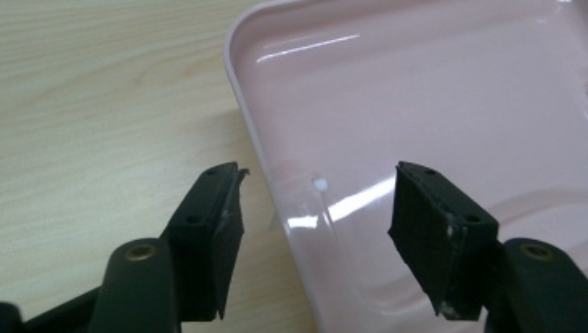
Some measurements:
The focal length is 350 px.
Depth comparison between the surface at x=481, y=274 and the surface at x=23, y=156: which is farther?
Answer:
The surface at x=23, y=156.
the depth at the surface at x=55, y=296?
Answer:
20.4 cm.
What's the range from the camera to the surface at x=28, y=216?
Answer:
20.7 cm.
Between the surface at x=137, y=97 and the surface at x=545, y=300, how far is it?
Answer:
23.7 cm.
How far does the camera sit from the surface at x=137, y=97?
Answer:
23.1 cm.
